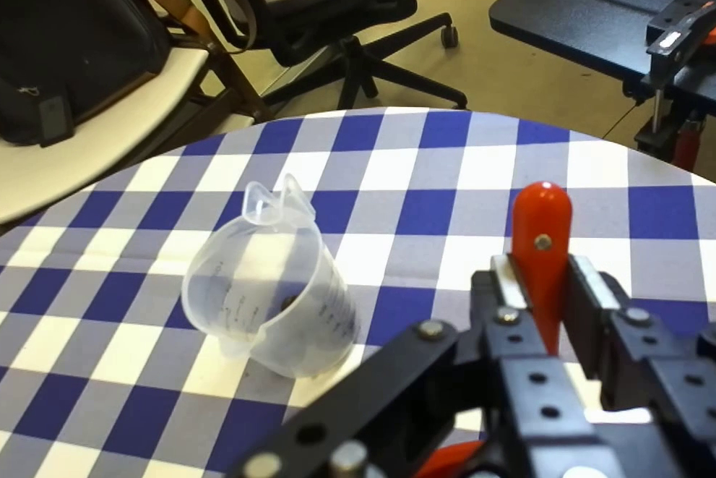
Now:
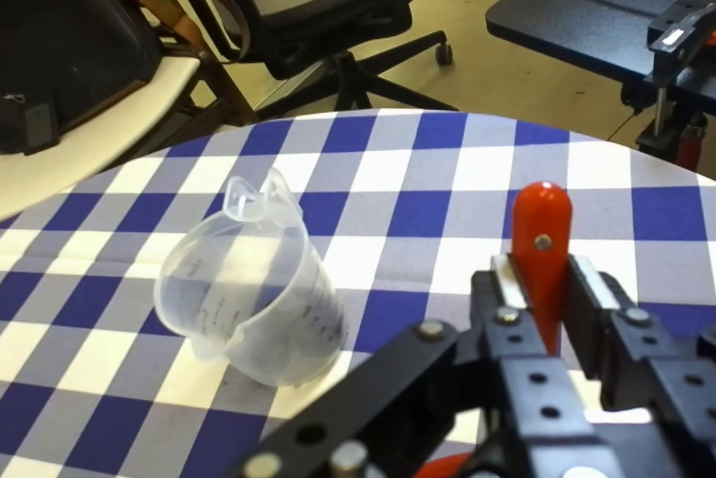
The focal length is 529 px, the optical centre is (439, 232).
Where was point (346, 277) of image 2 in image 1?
[357, 273]
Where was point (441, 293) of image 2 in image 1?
[446, 289]
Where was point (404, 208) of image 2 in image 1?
[411, 207]
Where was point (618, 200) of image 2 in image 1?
[616, 199]
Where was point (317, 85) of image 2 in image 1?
[323, 70]
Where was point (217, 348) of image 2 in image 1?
[242, 346]
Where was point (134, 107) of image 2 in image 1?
[145, 99]
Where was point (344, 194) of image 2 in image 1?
[354, 193]
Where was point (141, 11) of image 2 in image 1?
[149, 1]
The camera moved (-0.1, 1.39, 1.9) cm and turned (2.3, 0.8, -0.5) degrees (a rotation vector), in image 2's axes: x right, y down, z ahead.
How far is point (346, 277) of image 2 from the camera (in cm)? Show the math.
Same point in image 1: (357, 273)
Lens distortion: small
Corrected for the turn = (357, 273) rotated by (-2.3, -0.8, 0.5) degrees = (349, 294)
Disparity in y = 294 − 277 = 17 px
Pixels from centre = 294 − 232 = 62 px
Depth = (focal length × move down − pixels from centre × move ahead) / disparity = (529 × 1.39 − 62 × 1.9) / 17 = (735.31 − 117.8) / 17 = 617.51 / 17 = 36.3 cm
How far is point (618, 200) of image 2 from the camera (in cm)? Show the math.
Same point in image 1: (616, 199)
Lens distortion: small
Corrected for the turn = (616, 199) rotated by (-2.3, -0.8, 0.5) degrees = (608, 222)
Disparity in y = 222 − 200 = 22 px
Pixels from centre = 222 − 232 = -10 px
Depth = (focal length × move down − pixels from centre × move ahead) / disparity = (529 × 1.39 − (-10) × 1.9) / 22 = (735.31 − (-19)) / 22 = 754.31 / 22 = 34.3 cm
